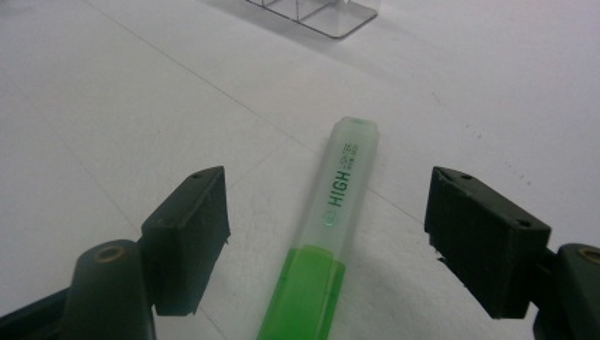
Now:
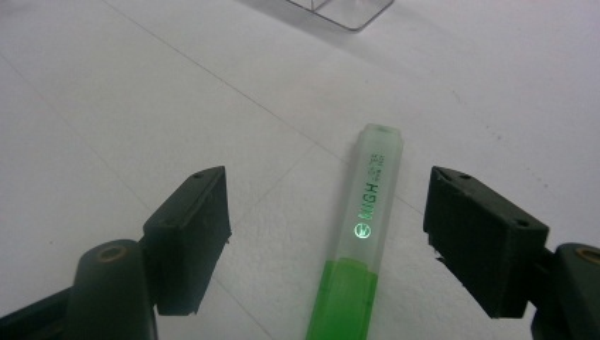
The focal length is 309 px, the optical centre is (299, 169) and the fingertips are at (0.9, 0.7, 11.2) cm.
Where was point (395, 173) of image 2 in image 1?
[369, 164]
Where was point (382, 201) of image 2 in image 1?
[354, 190]
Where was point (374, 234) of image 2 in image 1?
[342, 222]
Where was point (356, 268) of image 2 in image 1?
[320, 256]
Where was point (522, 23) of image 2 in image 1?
[504, 36]
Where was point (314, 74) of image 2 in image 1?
[295, 75]
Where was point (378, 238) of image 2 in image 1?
[347, 227]
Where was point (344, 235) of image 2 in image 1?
[310, 222]
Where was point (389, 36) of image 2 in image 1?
[371, 44]
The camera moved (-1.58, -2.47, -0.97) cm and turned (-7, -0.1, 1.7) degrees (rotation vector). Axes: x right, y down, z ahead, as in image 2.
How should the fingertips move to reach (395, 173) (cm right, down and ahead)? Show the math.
Same point in image 1: (369, 164)
Lens distortion: small
Without the rotation = (369, 164) rotated by (7, 0.1, -1.7) degrees = (370, 124)
Shift in y = 124 - 173 = -49 px
Pixels from centre = 124 - 169 = -45 px
Depth = (focal length * move down - pixels from centre * move ahead) / shift = (309 * (-2.47) - (-45) * (-0.97)) / (-49) = (-763.23 - 43.65) / (-49) = -806.88 / (-49) = 16.5 cm
Right of the camera = (x - centre x) * depth / focal length = (395 - 299) * 16.5 / 309 = 5.1 cm
Down from the camera = (y - centre y) * depth / focal length = (173 - 169) * 16.5 / 309 = 0.2 cm
Offset = (right, down, depth) - fingertips = (5.1, 0.2, 16.5) - (0.9, 0.7, 11.2) = (4.2, -0.5, 5.3) cm
Between the fingers? no
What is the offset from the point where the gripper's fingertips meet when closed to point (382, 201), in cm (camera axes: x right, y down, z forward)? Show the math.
Same point in image 1: (354, 190)
Lens distortion: small
Without the rotation = (354, 190) rotated by (7, 0.1, -1.7) degrees = (355, 151)
Shift in y = 151 - 201 = -50 px
Pixels from centre = 151 - 169 = -18 px
Depth = (focal length * move down - pixels from centre * move ahead) / shift = (309 * (-2.47) - (-18) * (-0.97)) / (-50) = (-763.23 - 17.46) / (-50) = -780.69 / (-50) = 15.6 cm
Right of the camera = (x - centre x) * depth / focal length = (382 - 299) * 15.6 / 309 = 4.2 cm
Down from the camera = (y - centre y) * depth / focal length = (201 - 169) * 15.6 / 309 = 1.6 cm
Offset = (right, down, depth) - fingertips = (4.2, 1.6, 15.6) - (0.9, 0.7, 11.2) = (3.3, 0.9, 4.4) cm
Between the fingers? no
